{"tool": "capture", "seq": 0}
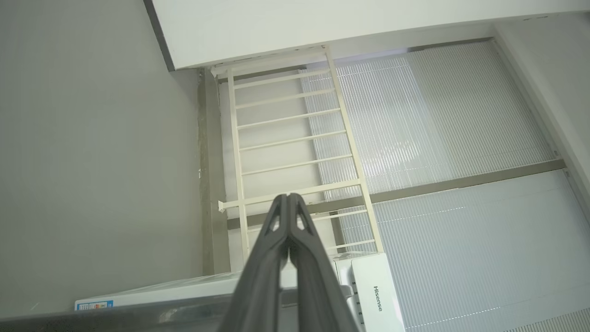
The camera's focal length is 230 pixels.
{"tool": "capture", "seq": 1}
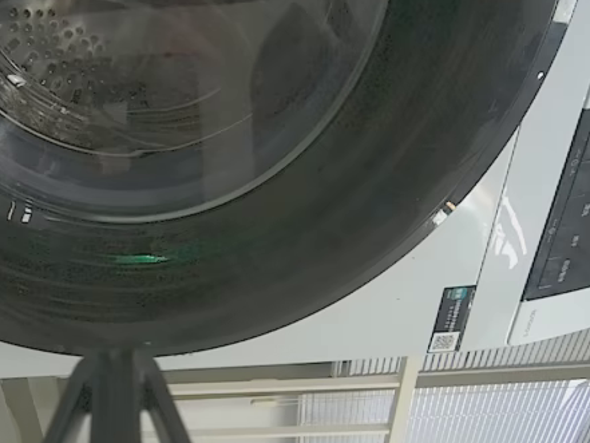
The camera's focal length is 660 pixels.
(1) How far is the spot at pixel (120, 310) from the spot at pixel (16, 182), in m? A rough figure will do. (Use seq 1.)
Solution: 0.1 m or so.
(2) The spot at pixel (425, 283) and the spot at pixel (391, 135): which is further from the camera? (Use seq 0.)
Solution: the spot at pixel (391, 135)
